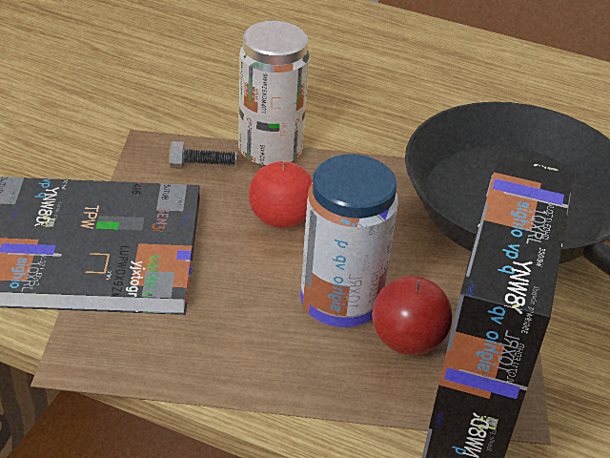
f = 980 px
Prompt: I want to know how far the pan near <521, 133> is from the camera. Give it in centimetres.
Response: 108.5

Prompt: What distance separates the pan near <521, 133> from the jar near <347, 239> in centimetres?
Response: 37.1

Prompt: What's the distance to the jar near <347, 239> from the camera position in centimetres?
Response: 79.9

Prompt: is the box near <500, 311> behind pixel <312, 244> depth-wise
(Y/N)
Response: N.

